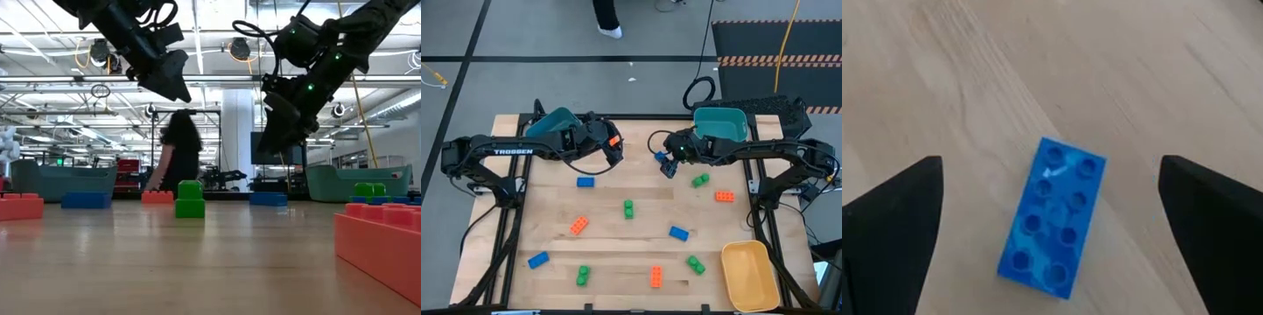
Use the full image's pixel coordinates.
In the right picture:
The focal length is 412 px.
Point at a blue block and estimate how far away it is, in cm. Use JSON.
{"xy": [1051, 214], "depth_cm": 17.8}
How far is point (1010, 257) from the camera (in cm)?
17.0
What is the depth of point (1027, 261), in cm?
17.1
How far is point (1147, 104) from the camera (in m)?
0.222
